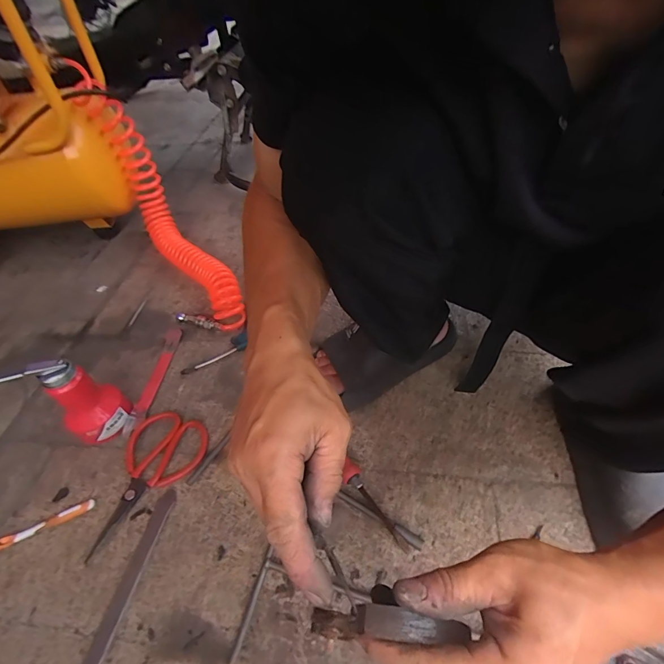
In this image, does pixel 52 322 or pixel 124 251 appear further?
pixel 124 251

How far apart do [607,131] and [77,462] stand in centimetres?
64.3

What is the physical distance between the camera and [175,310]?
0.70 metres

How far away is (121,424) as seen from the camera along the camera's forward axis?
54.2 cm

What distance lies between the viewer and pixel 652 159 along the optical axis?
0.582 ft

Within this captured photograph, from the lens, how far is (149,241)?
819mm

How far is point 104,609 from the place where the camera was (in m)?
0.41

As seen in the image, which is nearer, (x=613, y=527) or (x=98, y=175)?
(x=613, y=527)

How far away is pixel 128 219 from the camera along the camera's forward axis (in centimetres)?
87.0

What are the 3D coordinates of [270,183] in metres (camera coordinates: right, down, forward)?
(-0.052, -0.127, 0.330)

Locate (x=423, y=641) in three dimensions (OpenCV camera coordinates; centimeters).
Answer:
(4.6, 15.6, 19.4)

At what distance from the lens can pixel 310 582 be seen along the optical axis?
0.632ft

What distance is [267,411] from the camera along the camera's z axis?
0.751ft

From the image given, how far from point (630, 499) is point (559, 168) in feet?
1.22

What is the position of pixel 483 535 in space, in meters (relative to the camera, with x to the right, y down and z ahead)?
(0.169, 0.227, 0.430)

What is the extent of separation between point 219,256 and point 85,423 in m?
0.43

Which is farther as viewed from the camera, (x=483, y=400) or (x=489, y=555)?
(x=483, y=400)

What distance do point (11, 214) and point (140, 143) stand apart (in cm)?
28.4

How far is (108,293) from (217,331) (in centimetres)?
25.2

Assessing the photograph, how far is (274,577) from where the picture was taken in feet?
1.38

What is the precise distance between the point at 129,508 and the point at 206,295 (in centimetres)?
37.7

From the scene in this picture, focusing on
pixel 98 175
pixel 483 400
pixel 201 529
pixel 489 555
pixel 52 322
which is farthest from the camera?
pixel 98 175

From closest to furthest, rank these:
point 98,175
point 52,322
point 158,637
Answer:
point 158,637 < point 52,322 < point 98,175
